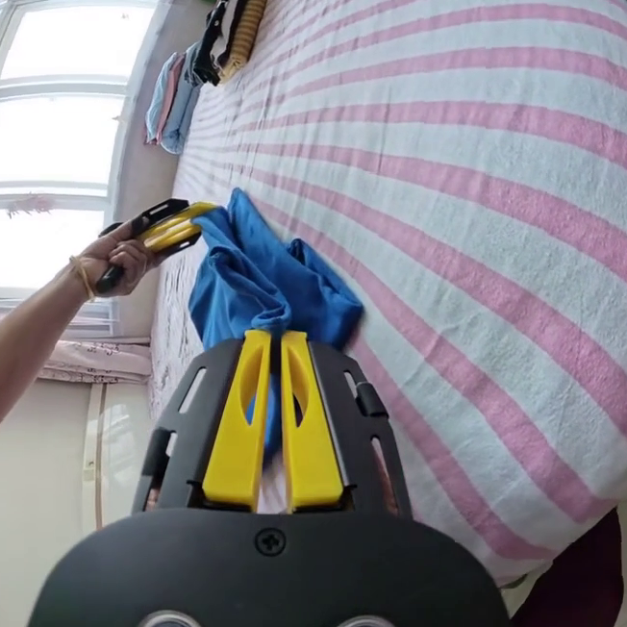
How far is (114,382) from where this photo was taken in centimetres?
203.9

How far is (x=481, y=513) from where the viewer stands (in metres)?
0.094

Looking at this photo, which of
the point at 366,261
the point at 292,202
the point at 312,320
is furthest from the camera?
the point at 292,202

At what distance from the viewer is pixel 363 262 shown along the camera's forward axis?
194 mm

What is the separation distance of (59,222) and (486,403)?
2744mm

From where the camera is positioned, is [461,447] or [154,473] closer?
[154,473]

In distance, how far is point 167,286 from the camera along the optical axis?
1.315m

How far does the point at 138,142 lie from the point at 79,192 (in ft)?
2.296

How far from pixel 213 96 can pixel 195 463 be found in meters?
1.128

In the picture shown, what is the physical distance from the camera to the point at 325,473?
0.062m

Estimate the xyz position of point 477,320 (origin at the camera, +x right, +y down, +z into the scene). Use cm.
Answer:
(7.7, 0.2, 11.6)

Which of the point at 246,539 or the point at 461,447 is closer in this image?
the point at 246,539

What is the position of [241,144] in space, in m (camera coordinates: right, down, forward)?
(-0.125, -0.325, 0.451)

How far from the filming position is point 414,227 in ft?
0.497

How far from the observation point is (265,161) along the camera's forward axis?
0.350m

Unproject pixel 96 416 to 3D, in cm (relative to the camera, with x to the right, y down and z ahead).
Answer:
(-182.0, 85.8, 169.5)

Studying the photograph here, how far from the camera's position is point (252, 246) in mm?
321

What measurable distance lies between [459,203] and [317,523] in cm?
14.6

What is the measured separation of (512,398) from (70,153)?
104.52 inches

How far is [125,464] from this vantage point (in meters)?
1.486

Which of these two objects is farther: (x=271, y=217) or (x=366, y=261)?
(x=271, y=217)

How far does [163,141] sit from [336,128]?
4.990ft

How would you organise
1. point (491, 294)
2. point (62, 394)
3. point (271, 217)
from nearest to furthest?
point (491, 294) < point (271, 217) < point (62, 394)
